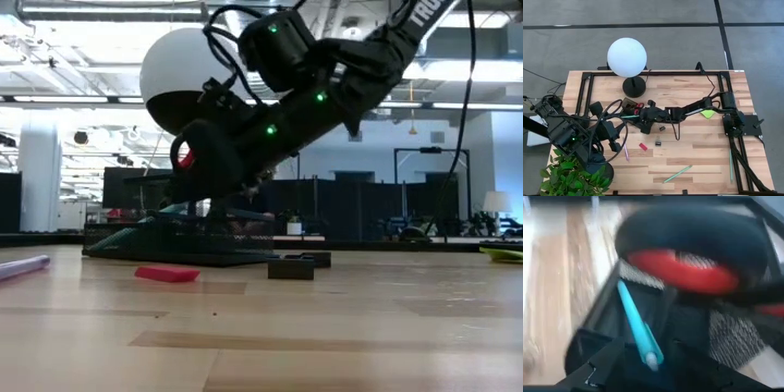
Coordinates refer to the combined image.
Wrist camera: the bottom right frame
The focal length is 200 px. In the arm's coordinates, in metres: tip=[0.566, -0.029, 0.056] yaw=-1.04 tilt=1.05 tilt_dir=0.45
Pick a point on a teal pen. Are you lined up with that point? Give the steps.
Teal pen: at (637, 324)
Going straight down, the gripper lands at: (648, 344)
Gap right in the picture ≈ -0.003 m
Gap up in the picture ≈ 0.024 m
Picture right, in the arm's axes = (cos(yaw), sin(yaw)) = (cos(-1.04), sin(-1.04)) = (0.506, -0.862)
Picture up, in the arm's axes = (-sin(yaw), cos(yaw)) = (0.862, 0.506)
Move = gap right × picture right + gap up × picture up = -0.003 × (0.506, -0.862) + 0.024 × (0.862, 0.506) = (0.019, 0.015) m
Target = tip + move = (0.566, -0.029) + (0.019, 0.015) = (0.585, -0.014) m
Length of the move = √(0.019² + 0.015²) = 0.024 m
Lined up (within 0.02 m)? 0.024 ≥ 0.02, so no
